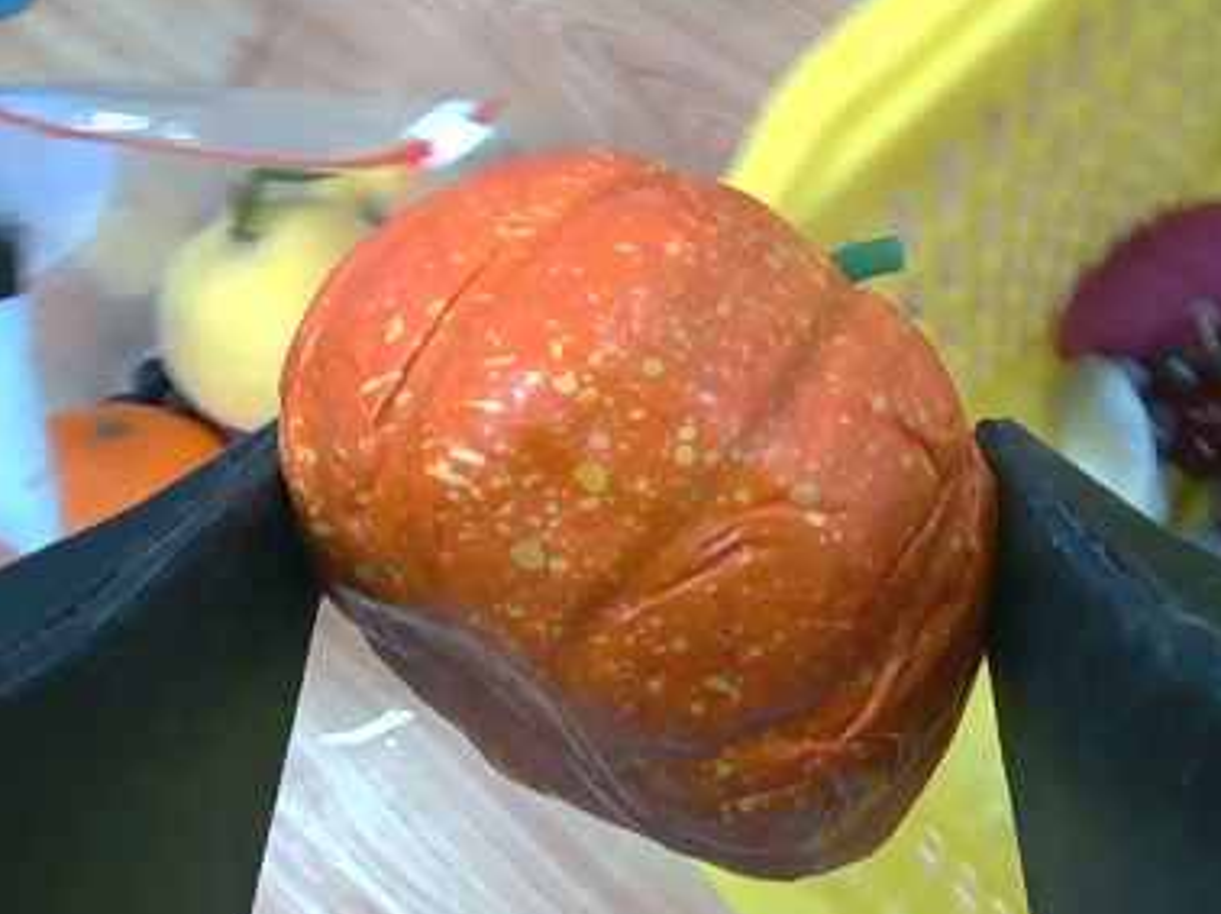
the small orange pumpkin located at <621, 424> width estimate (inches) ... 3
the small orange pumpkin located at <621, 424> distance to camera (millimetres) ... 109
